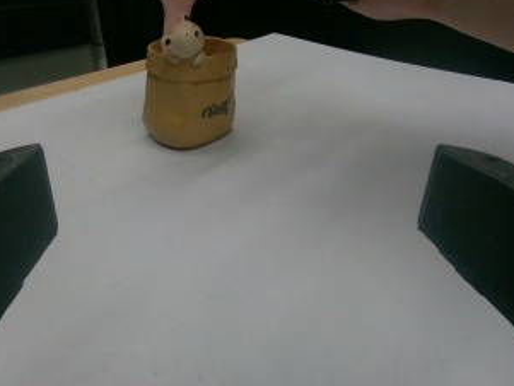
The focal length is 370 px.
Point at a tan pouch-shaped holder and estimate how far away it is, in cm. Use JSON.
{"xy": [190, 106], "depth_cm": 29.9}
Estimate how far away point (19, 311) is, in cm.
18.3
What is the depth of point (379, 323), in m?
0.18
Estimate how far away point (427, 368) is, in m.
0.17
